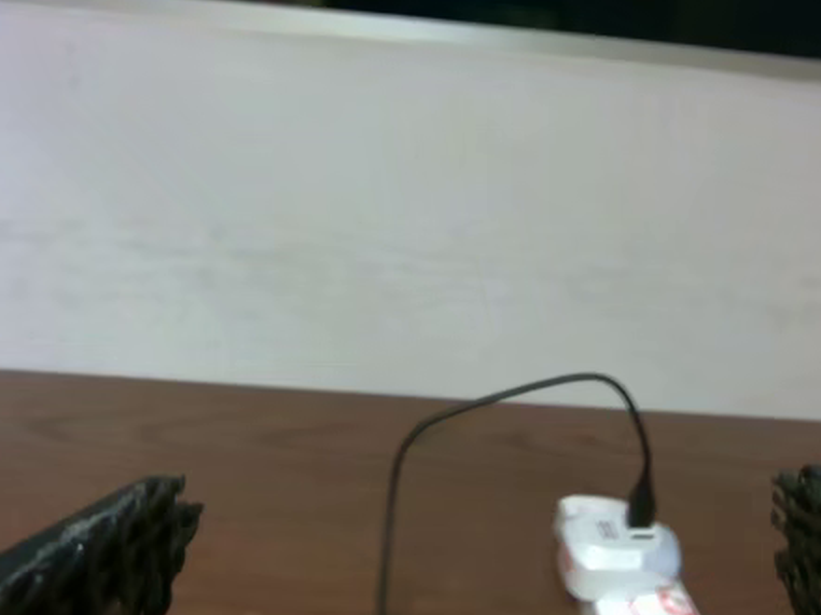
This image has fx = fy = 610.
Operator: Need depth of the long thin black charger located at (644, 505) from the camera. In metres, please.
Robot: 0.363 metres or so.
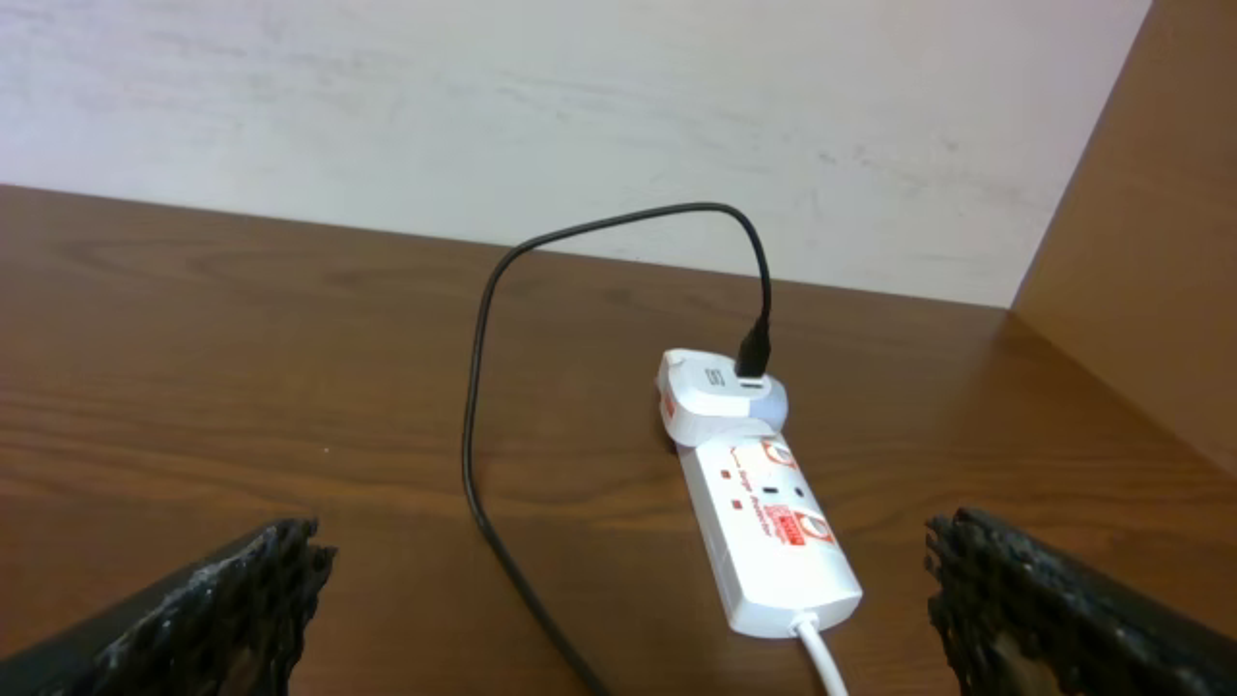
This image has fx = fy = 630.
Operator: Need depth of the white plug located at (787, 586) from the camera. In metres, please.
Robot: 0.268 metres or so.
